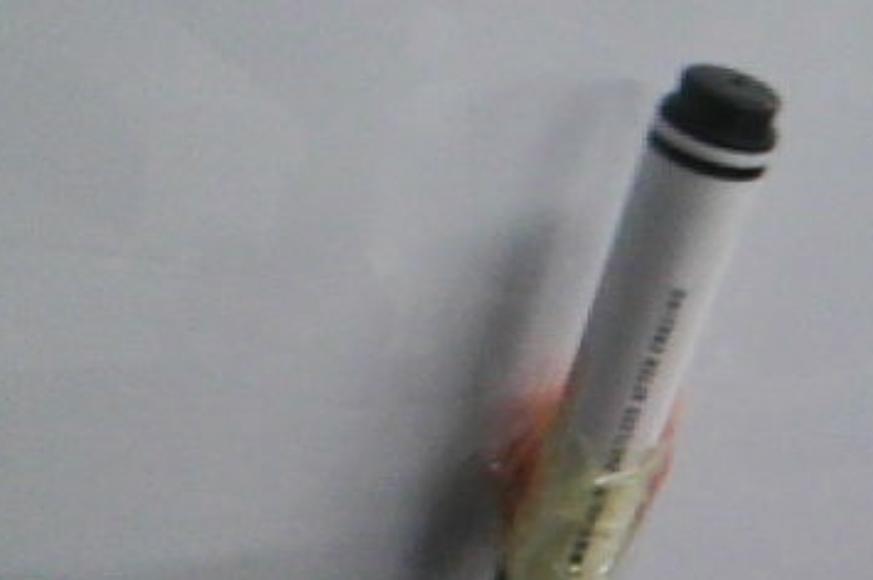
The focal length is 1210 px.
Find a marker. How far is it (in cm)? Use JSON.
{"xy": [711, 131], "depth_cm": 14.6}
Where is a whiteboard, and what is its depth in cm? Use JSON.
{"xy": [220, 170], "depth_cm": 13.9}
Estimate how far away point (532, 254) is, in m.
0.169
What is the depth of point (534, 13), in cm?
14.5
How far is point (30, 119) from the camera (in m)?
0.126
